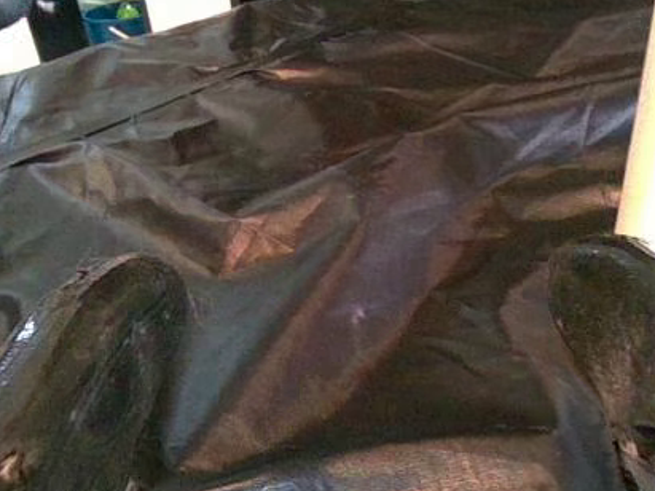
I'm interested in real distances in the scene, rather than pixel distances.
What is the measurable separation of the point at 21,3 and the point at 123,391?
142 mm

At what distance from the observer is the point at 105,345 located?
0.073 m

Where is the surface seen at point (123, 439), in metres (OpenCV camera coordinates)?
(-0.024, 0.023, 0.077)

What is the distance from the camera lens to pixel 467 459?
0.439 feet

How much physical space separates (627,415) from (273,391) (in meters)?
0.082

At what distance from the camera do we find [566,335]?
0.103 m

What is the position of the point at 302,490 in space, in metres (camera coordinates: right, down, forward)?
(-0.005, 0.050, 0.135)

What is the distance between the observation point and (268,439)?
14.2 cm

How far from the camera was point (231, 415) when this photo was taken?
0.144m

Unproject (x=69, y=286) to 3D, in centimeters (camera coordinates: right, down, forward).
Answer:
(-3.2, 0.5, 8.0)

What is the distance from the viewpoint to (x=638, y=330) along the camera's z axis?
0.254 feet

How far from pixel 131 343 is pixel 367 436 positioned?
2.90 inches

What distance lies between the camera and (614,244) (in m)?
0.091

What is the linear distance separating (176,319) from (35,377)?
1.32 inches

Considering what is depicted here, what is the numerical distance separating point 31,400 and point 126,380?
1.5 cm

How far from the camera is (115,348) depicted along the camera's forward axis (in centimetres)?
7.5

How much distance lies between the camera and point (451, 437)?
0.447 ft

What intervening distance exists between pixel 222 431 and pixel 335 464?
0.085ft
